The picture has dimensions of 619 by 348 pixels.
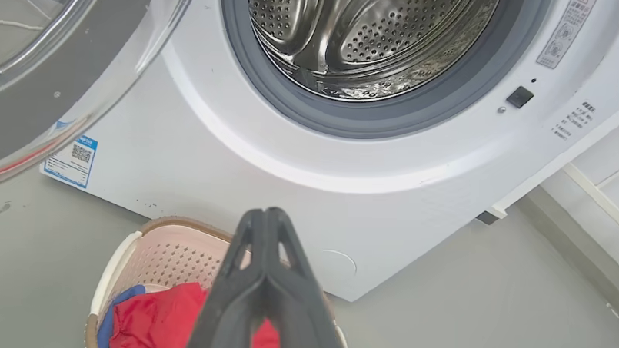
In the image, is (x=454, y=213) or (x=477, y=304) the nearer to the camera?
(x=454, y=213)

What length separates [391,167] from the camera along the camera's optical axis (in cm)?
55.0

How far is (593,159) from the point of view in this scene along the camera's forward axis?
1789 mm

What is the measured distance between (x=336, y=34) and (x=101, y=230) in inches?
24.12

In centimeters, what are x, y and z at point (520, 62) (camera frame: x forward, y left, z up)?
(45.7, -24.0, 12.7)

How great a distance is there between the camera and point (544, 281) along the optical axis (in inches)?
53.32

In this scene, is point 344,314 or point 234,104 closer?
point 234,104

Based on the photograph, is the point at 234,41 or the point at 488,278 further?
the point at 488,278

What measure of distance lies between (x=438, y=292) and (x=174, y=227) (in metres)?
0.746

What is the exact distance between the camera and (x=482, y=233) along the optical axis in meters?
1.349

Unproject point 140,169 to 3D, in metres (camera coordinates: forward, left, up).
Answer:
(0.545, 0.255, 0.007)

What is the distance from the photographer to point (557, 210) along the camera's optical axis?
184.0cm

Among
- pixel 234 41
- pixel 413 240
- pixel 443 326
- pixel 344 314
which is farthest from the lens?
pixel 443 326

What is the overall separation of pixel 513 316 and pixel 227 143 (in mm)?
1006

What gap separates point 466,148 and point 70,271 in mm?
584

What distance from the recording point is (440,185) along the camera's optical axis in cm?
54.7

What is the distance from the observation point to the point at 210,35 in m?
0.440

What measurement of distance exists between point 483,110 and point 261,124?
28.2cm

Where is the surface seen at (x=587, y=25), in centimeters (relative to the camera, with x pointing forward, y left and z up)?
(42.7, -29.4, 15.7)

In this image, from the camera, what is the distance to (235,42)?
0.448 metres

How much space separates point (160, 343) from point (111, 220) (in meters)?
0.280

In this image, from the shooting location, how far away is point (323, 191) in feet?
1.837

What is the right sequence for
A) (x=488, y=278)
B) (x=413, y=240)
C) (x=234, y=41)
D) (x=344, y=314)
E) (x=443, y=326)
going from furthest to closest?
(x=488, y=278)
(x=443, y=326)
(x=344, y=314)
(x=413, y=240)
(x=234, y=41)
